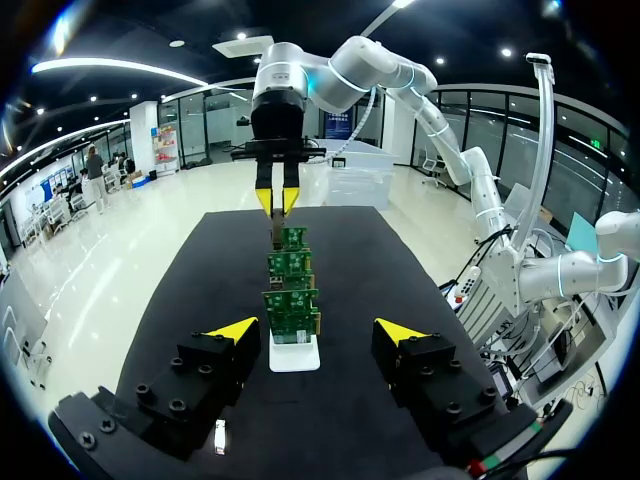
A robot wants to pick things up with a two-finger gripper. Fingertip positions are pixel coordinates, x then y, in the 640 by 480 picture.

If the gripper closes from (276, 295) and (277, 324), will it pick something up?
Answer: Yes

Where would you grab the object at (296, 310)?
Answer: [[257, 308], [326, 308]]

